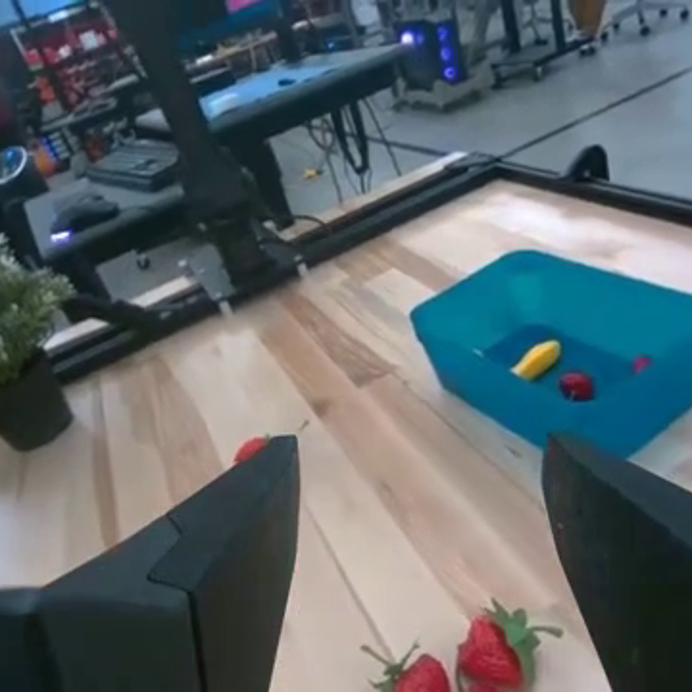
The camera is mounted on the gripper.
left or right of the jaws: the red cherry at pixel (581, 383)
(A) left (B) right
(B) right
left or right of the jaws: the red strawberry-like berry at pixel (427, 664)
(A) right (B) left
(A) right
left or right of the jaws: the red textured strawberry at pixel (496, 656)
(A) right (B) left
(A) right
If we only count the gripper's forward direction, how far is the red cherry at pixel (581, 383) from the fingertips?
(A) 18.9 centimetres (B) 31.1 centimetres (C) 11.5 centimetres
(B) 31.1 centimetres
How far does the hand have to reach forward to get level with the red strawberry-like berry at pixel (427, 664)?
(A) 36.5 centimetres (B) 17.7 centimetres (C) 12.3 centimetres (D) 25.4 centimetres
(C) 12.3 centimetres
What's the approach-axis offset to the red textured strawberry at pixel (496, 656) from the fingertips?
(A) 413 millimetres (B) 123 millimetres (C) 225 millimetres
(B) 123 millimetres
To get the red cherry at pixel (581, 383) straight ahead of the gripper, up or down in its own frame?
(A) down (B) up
(A) down
